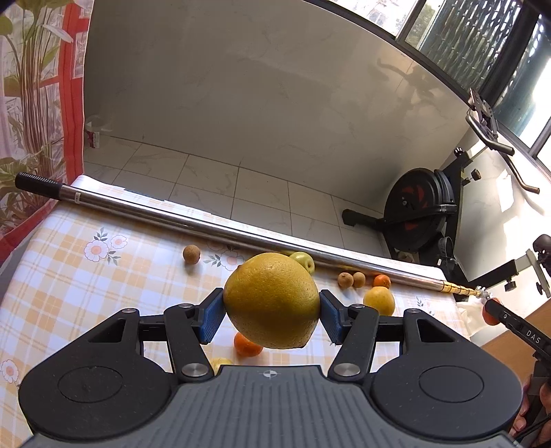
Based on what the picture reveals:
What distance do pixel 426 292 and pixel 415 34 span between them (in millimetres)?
1388

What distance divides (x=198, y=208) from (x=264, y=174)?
1.660 feet

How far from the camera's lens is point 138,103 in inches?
43.72

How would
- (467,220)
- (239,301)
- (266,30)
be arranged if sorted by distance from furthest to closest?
(467,220)
(266,30)
(239,301)

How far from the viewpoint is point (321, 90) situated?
1108mm

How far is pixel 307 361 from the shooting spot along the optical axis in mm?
327

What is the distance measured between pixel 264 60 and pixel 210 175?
2.130 feet

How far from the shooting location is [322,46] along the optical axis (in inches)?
37.08

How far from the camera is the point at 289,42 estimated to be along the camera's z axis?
3.061 ft

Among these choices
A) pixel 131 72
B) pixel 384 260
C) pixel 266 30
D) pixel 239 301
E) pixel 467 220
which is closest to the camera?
pixel 239 301

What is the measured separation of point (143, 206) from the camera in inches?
14.57

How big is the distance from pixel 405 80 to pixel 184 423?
146.6 cm

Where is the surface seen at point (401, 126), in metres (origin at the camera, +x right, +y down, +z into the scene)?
(0.727, -0.597, 1.217)

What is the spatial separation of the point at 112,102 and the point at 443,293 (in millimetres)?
1662

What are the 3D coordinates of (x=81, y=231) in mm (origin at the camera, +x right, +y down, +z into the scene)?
(-294, -2, 319)

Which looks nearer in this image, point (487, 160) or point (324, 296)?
point (324, 296)

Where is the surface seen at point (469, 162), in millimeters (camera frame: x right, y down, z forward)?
(935, -336, 915)

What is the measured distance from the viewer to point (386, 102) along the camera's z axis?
1.127 metres

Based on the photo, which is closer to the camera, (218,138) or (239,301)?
(239,301)

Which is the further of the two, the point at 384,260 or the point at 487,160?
the point at 487,160

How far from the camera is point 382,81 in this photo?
1045 millimetres

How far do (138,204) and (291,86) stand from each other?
1032mm

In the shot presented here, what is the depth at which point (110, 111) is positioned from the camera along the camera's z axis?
1.111m
